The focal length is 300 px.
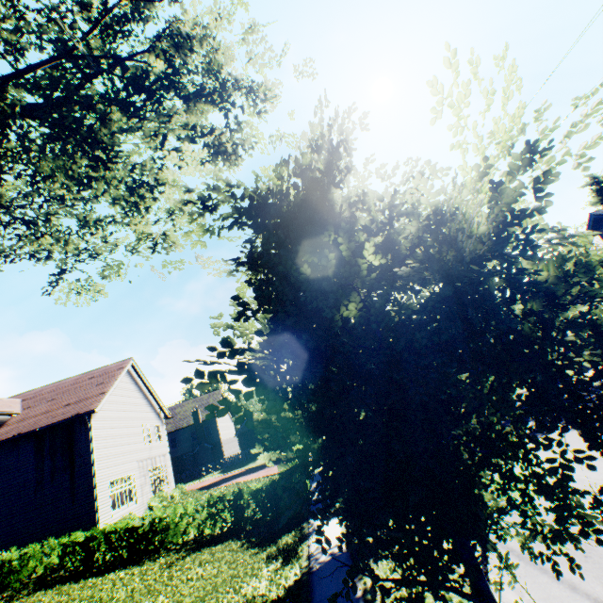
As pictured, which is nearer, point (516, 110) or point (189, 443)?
point (516, 110)

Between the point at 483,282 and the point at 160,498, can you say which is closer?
the point at 483,282

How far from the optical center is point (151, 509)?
2111cm

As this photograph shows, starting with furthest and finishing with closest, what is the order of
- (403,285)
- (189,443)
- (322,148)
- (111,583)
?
(189,443), (111,583), (403,285), (322,148)

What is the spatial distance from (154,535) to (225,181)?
15906mm

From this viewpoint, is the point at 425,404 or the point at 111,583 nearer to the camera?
the point at 425,404

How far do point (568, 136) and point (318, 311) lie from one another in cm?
219

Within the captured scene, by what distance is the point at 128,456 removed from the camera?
20938 millimetres

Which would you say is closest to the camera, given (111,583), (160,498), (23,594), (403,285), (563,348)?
(563,348)

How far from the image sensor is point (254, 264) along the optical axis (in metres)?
3.67

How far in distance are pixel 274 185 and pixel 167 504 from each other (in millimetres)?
23842

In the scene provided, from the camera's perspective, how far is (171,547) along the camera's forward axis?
13.1 metres

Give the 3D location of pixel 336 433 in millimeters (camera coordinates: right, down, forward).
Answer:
(338, 1265, 2881)

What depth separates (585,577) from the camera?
4.91 metres

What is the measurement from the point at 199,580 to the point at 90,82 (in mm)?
14405

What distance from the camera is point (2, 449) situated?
1792 centimetres

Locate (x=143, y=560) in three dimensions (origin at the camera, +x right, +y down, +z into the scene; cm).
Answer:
(-649, 1064, 1240)

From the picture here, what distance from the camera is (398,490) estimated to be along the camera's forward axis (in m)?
2.62

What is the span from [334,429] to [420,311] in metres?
1.45

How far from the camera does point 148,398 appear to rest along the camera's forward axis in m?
26.3

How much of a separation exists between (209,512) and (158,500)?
11.6 metres

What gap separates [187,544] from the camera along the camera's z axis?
1273cm

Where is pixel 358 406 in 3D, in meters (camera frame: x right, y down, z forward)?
(0.45, 0.83, 2.38)
